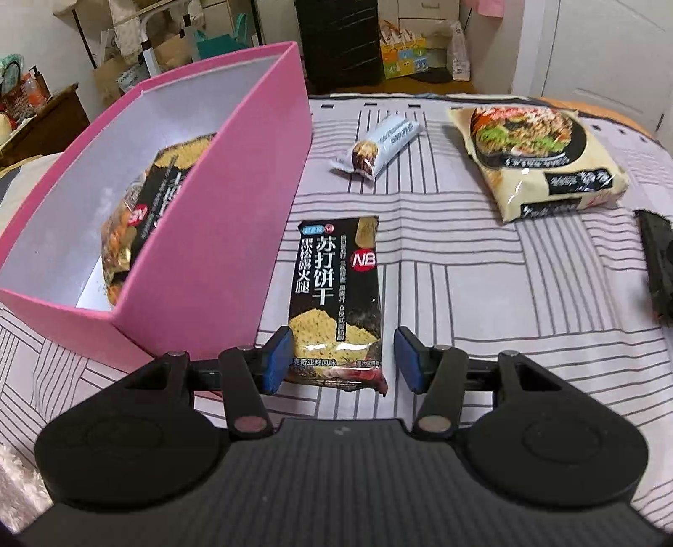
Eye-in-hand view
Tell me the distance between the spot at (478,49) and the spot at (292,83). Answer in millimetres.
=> about 1441 millimetres
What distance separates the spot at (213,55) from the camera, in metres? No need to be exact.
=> about 1.06 metres
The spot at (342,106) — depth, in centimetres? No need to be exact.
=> about 36 centimetres
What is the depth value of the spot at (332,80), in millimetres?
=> about 1328 millimetres
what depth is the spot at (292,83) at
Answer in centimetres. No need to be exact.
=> about 23 centimetres
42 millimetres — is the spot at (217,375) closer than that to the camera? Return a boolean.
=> false
